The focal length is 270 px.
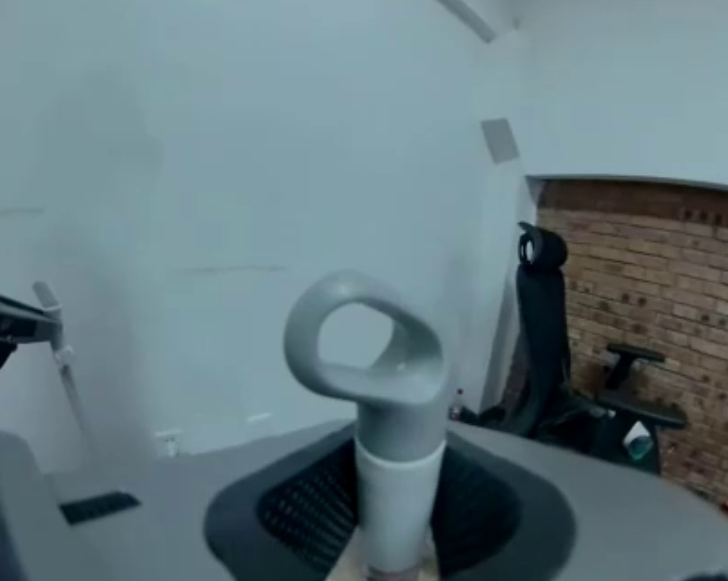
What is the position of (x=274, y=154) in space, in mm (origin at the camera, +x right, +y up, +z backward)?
(-257, 375, -708)

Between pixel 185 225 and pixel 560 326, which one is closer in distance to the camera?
pixel 185 225

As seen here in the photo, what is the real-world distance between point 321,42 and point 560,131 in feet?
3.488

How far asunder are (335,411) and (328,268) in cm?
57.6

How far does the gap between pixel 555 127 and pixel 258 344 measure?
1507 millimetres

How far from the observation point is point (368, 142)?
852 mm

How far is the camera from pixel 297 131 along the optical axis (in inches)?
28.44

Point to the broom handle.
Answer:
[397, 495]

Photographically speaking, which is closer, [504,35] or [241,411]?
[241,411]

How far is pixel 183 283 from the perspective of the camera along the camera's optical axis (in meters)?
0.668

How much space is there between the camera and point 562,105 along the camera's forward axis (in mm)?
907

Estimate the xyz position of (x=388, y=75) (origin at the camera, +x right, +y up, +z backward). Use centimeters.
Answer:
(6.9, 76.4, -81.3)

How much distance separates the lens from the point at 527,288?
776mm

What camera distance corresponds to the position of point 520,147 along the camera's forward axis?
109.0cm

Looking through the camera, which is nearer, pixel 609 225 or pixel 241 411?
pixel 241 411

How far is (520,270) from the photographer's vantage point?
2.560 ft

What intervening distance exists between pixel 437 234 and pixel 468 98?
2.197 ft

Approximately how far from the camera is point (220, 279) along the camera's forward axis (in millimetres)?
717
